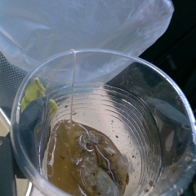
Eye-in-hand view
distance camera the surface at [191, 23]
(a) 14.47 m (b) 6.70 m (c) 1.43 m (d) 3.10 m

c

Between the surface at [83, 39] and the surface at [189, 29], which is at greater depth?
(a) the surface at [83, 39] (b) the surface at [189, 29]

b

Where along the depth axis is the surface at [176, 41], counting from the camera?
(a) 2.96 m (b) 1.51 m (c) 5.81 m

b

Can you tell if the surface at [166, 67] is closer to the camera than the surface at [21, 42]?
(a) Yes (b) No

b

How far away from the viewer does the surface at [81, 24] sit?
(a) 0.07 m (b) 0.15 m

b

How far do you reckon the surface at [83, 39] is from the surface at [21, 42]?

0.05 m.

I need the actual distance from the surface at [81, 24] to the surface at [176, 41], not the on-screen one.
(a) 1.56 m (b) 2.53 m

a

